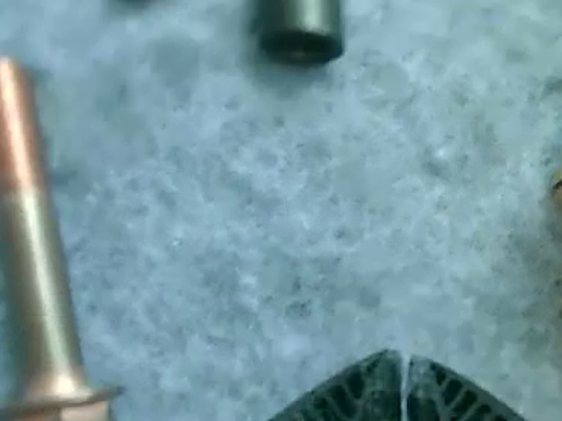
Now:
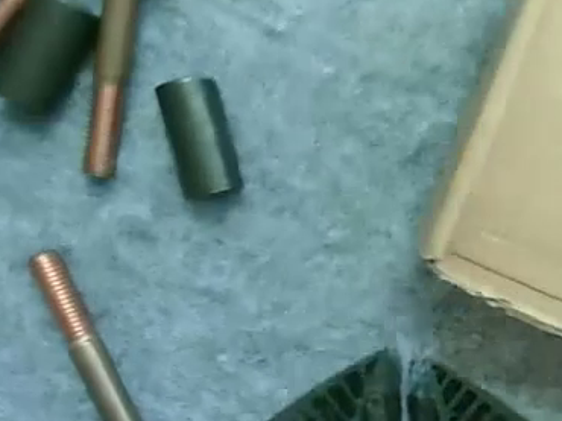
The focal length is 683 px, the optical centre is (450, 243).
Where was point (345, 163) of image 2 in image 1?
[476, 68]
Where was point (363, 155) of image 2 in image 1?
[500, 66]
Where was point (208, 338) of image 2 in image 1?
[226, 255]
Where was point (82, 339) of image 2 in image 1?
[22, 194]
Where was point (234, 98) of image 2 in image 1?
out of view
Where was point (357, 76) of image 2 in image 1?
out of view
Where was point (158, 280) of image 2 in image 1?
[174, 150]
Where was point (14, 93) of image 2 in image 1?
out of view
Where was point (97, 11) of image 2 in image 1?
out of view
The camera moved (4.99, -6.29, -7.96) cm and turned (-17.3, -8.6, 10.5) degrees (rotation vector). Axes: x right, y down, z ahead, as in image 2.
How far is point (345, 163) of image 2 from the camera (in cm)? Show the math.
Match in image 1: (476, 68)
Lens distortion: small
Without the rotation = (476, 68) rotated by (17.3, 8.6, -10.5) degrees = (533, -195)
Disparity in y = -195 − 163 = -358 px
Pixels from centre = -195 − 243 = -438 px
Depth = (focal length × move down − pixels from centre × move ahead) / disparity = (683 × (-6.29) − (-438) × (-7.96)) / (-358) = (-4296.07 − 3486.48) / (-358) = -7782.55 / (-358) = 21.7 cm
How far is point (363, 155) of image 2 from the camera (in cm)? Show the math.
Match in image 1: (500, 66)
Lens distortion: small
Without the rotation = (500, 66) rotated by (17.3, 8.6, -10.5) degrees = (560, -205)
Disparity in y = -205 − 155 = -360 px
Pixels from centre = -205 − 243 = -448 px
Depth = (focal length × move down − pixels from centre × move ahead) / disparity = (683 × (-6.29) − (-448) × (-7.96)) / (-360) = (-4296.07 − 3566.08) / (-360) = -7862.15 / (-360) = 21.8 cm
